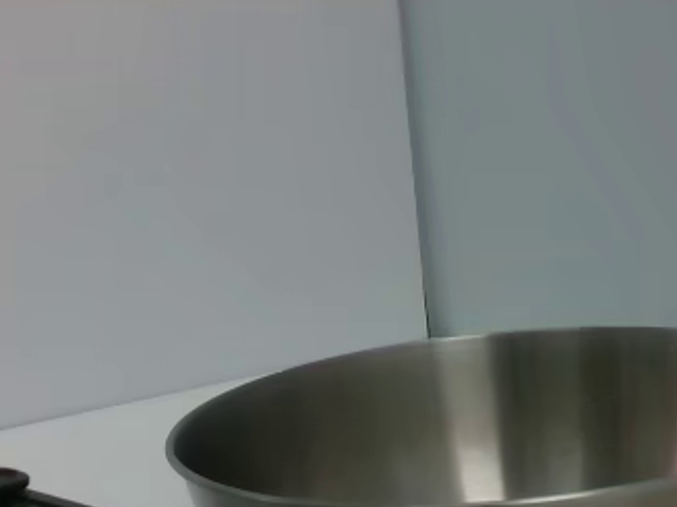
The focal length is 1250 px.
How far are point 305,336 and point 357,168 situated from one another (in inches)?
5.25

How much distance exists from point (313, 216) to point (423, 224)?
0.098 metres

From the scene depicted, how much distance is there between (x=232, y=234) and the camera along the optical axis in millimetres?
914

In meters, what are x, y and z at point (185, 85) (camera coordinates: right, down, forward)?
(-0.105, -0.115, 0.890)

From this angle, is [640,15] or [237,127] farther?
[237,127]

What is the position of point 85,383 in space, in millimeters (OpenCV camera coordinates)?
(-173, 90, 873)

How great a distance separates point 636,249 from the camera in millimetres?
739

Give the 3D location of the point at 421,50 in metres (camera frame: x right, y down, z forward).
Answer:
(0.062, -0.151, 0.948)

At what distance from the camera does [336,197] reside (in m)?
0.951

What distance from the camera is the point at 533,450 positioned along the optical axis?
1.597 feet

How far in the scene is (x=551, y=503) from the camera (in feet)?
0.955

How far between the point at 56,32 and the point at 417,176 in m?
0.291

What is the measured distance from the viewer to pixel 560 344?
0.487 metres

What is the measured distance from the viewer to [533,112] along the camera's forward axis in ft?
2.702

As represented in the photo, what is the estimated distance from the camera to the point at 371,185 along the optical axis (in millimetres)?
965

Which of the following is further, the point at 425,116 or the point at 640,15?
the point at 425,116

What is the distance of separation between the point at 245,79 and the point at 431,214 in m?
0.177

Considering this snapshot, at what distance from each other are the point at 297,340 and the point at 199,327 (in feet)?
0.255

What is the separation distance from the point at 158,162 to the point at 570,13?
30.1 cm

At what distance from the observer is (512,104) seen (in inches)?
33.22
